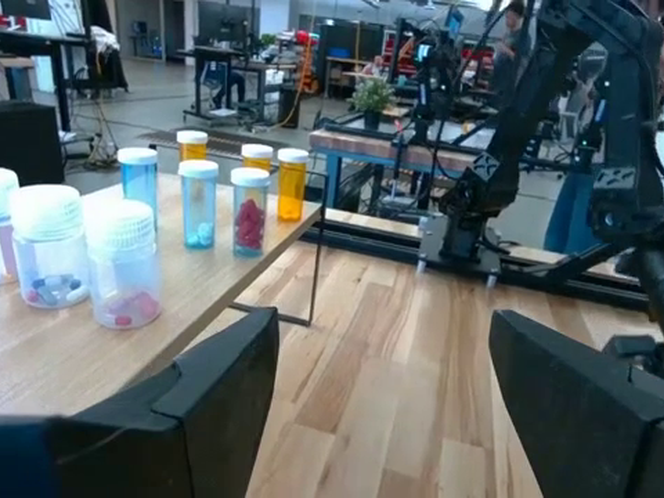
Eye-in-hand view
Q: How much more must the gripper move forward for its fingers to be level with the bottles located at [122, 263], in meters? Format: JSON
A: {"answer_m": 0.118}
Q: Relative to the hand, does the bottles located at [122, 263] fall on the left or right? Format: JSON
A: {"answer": "left"}
